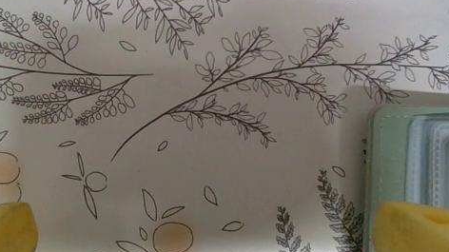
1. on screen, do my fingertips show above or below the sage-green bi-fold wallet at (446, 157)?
Below
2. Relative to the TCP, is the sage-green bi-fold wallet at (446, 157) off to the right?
Yes
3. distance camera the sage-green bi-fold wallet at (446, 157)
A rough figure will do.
4 inches
